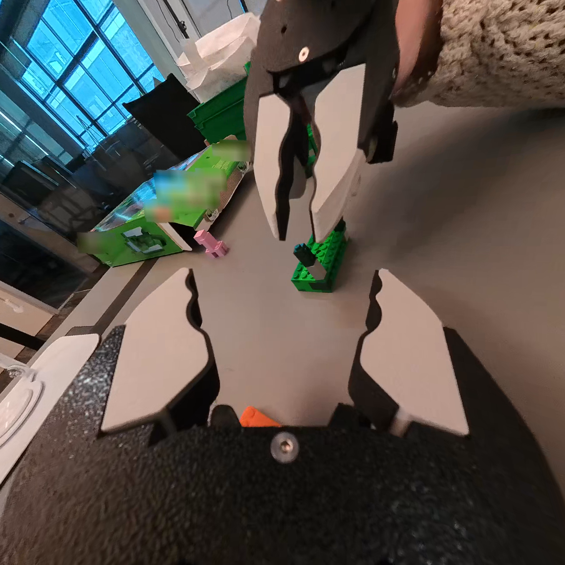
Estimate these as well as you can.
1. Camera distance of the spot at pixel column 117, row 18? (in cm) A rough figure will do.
Somewhere near 321 centimetres.
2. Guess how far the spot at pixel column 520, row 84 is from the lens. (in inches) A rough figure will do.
Roughly 7 inches from the viewpoint.
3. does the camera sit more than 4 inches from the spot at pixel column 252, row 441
No
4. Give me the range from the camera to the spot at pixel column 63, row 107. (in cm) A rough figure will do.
The camera is 394 centimetres from the spot at pixel column 63, row 107.
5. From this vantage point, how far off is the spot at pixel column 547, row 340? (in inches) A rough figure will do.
Around 5 inches.
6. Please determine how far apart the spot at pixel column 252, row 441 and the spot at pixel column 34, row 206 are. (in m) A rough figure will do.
Approximately 4.45 metres.
